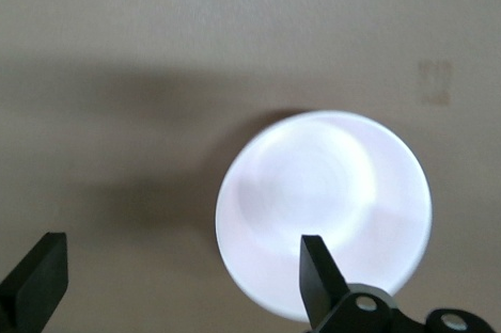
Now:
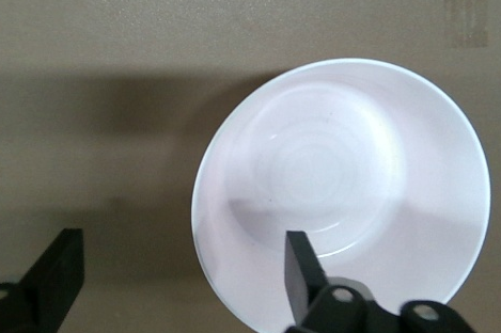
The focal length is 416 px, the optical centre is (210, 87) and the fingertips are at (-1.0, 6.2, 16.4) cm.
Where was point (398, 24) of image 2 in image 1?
[382, 82]
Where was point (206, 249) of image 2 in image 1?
[222, 234]
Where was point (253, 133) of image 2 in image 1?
[263, 154]
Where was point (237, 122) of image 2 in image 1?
[253, 146]
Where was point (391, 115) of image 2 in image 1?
[368, 151]
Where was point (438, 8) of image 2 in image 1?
[413, 72]
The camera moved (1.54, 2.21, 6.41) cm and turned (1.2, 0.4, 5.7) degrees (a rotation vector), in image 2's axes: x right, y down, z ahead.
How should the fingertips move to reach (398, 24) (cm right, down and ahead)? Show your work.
Same point in image 1: (382, 82)
Lens distortion: small
With the camera's turn undone = (382, 82) rotated by (-1.2, -0.4, -5.7) degrees = (378, 74)
Parallax in y = 74 - 24 = 50 px
Pixels from centre = 74 - 87 = -13 px
Depth = (focal length · move down - pixels from centre · move ahead) / parallax = (416 · 2.21 - (-13) · 6.41) / 50 = (919.36 - (-83.33)) / 50 = 1002.69 / 50 = 20.1 cm
Right of the camera = (x - centre x) · depth / focal length = (398 - 210) · 20.1 / 416 = 9.1 cm
Down from the camera = (y - centre y) · depth / focal length = (24 - 87) · 20.1 / 416 = -3.0 cm
From the fingertips = (right, down, depth) - fingertips = (9.1, -3.0, 20.1) - (-1.0, 6.2, 16.4) = (10.1, -9.2, 3.7) cm
If I closed now, would that point be between the fingertips? no
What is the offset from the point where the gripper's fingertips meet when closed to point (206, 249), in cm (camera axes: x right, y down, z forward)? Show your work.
Same point in image 1: (222, 234)
Lens distortion: small
With the camera's turn undone = (222, 234) rotated by (-1.2, -0.4, -5.7) degrees = (234, 242)
Parallax in x = 234 - 206 = 28 px
Pixels from centre = 234 - 210 = 24 px
Depth = (focal length · move right - pixels from centre · move ahead) / parallax = (416 · 1.54 - 24 · 6.41) / 28 = (640.64 - 153.84) / 28 = 486.8 / 28 = 17.4 cm
Right of the camera = (x - centre x) · depth / focal length = (206 - 210) · 17.4 / 416 = -0.2 cm
Down from the camera = (y - centre y) · depth / focal length = (249 - 87) · 17.4 / 416 = 6.8 cm
From the fingertips = (right, down, depth) - fingertips = (-0.2, 6.8, 17.4) - (-1.0, 6.2, 16.4) = (0.8, 0.6, 1.0) cm
If I closed now, would that point be between the fingertips? maybe
